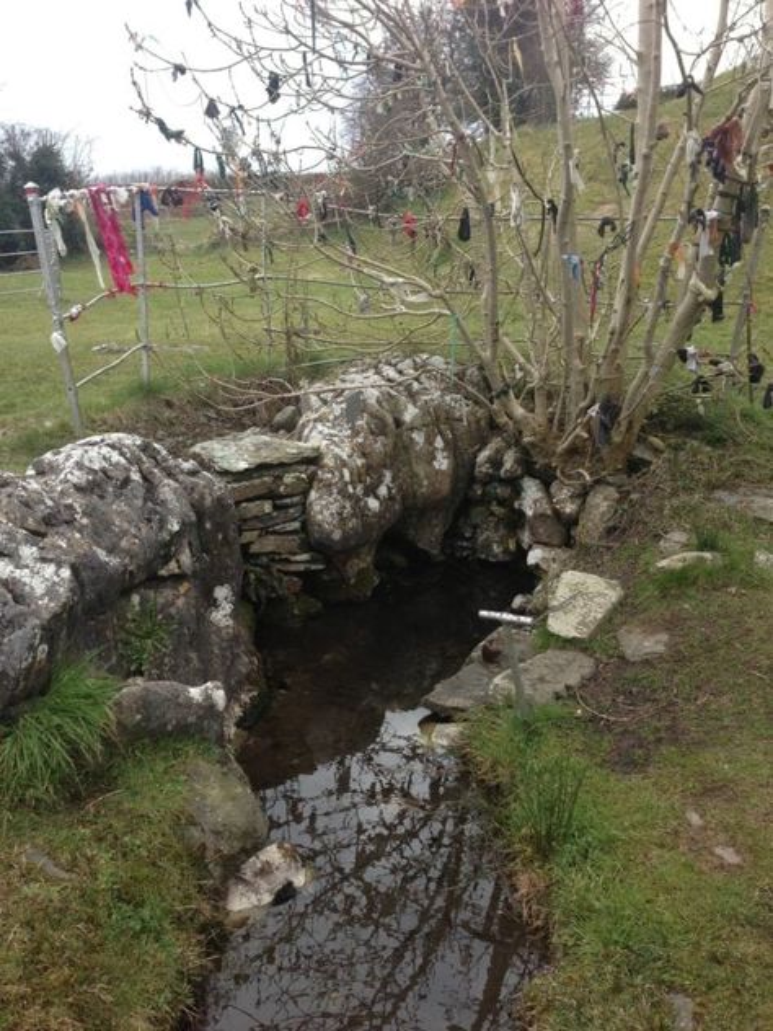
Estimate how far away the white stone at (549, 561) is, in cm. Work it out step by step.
Edge pixels: (526, 561), (570, 561)
Actual span ≈ 37.2 cm
Span in the image = 570 − 526 = 44 px
Focal length ≈ 860 px
Distance from the camera = focal length × actual span ÷ span in the image = 860 × 37.2 ÷ 44 = 727.1 cm
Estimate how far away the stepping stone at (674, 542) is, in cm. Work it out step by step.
Edge pixels: (658, 549), (689, 534)
Actual span ≈ 24.4 cm
Span in the image = √((689 − 658)² + (549 − 534)²) = 34 px
Distance from the camera = focal length × actual span ÷ span in the image = 860 × 24.4 ÷ 34 = 617.2 cm
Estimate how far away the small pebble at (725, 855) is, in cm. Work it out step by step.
Edge pixels: (717, 845), (738, 866)
Actual span ≈ 12.6 cm
Span in the image = √((738 − 717)² + (866 − 845)²) = 30 px
Distance from the camera = focal length × actual span ÷ span in the image = 860 × 12.6 ÷ 30 = 361.2 cm
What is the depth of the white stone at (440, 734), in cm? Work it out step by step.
Edge pixels: (420, 732), (464, 731)
Actual span ≈ 25.3 cm
Span in the image = √((464 − 420)² + (732 − 731)²) = 44 px
Distance from the camera = focal length × actual span ÷ span in the image = 860 × 25.3 ÷ 44 = 494.5 cm
